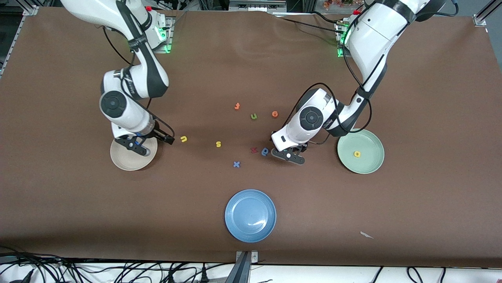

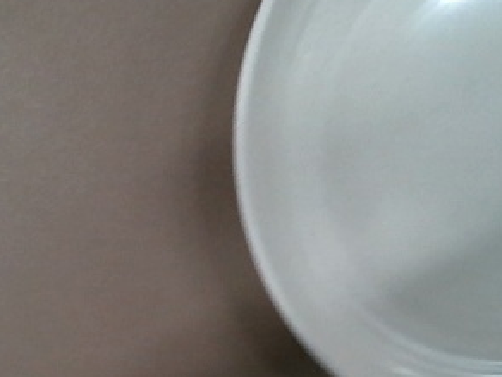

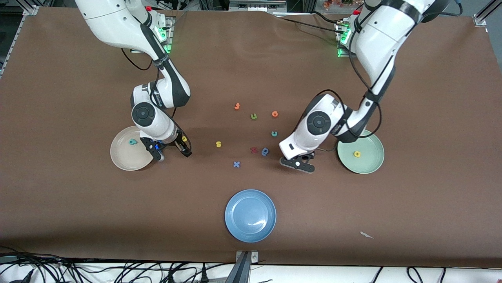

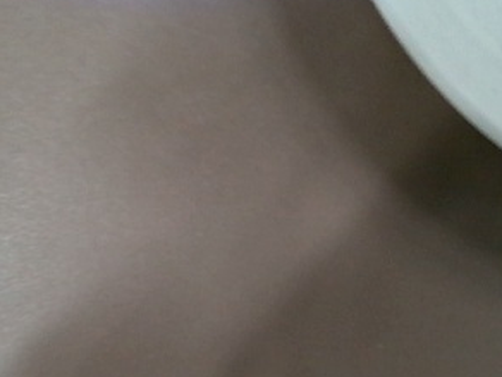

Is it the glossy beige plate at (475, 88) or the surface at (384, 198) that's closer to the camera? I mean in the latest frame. The glossy beige plate at (475, 88).
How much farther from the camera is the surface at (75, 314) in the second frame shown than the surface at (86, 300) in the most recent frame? 6.9 cm.
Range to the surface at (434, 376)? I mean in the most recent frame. 16.0 cm.
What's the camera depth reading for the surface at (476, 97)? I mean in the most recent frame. 12.8 cm.
